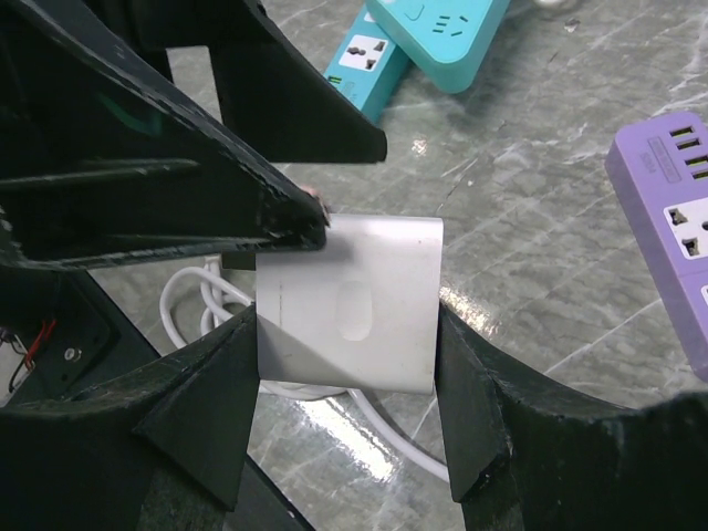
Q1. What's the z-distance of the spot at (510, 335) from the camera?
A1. Roughly 28.0 centimeters.

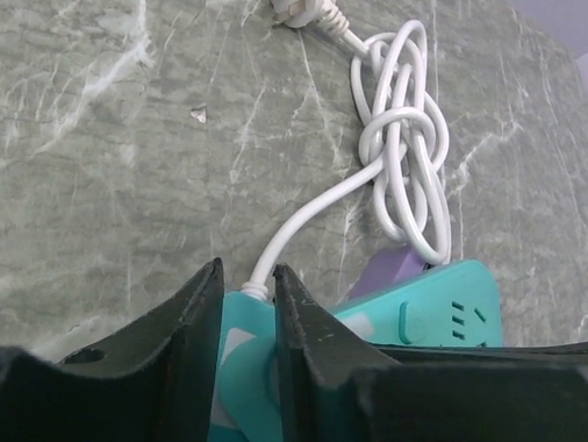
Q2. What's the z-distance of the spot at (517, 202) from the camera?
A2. Roughly 41.2 centimeters.

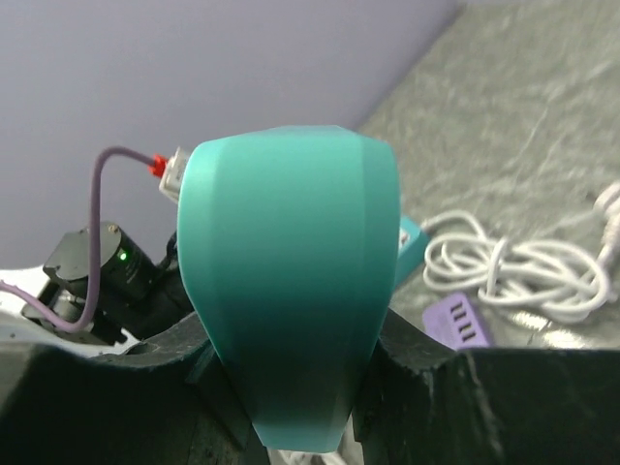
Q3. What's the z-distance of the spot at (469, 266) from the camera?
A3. Roughly 39.3 centimeters.

